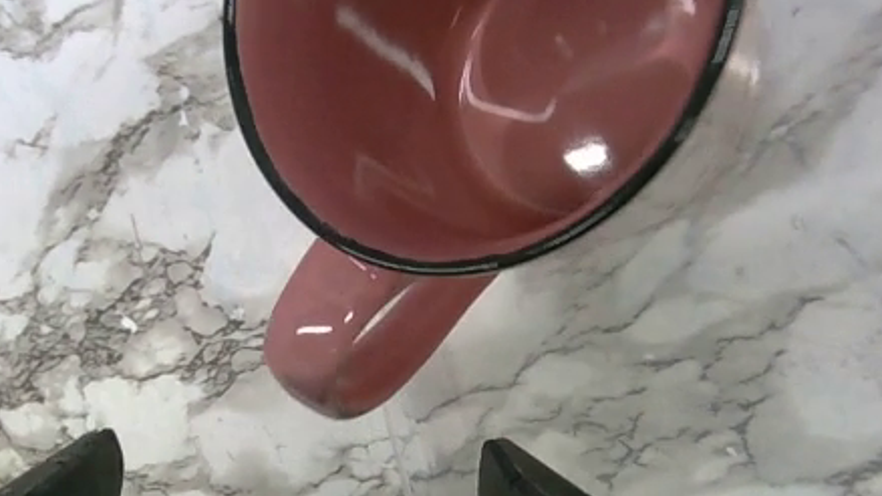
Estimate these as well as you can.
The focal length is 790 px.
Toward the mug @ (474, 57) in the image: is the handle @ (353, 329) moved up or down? up
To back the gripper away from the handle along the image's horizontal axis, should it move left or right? left
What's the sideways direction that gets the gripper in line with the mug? right
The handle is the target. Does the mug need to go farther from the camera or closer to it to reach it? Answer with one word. closer
